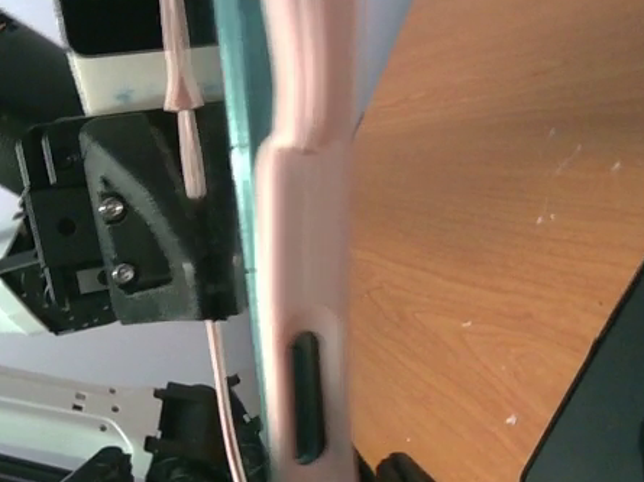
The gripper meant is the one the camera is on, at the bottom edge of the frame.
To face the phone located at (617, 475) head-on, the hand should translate 6.3 inches right and 4.7 inches down.
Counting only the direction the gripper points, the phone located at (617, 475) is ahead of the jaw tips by 4.4 inches.
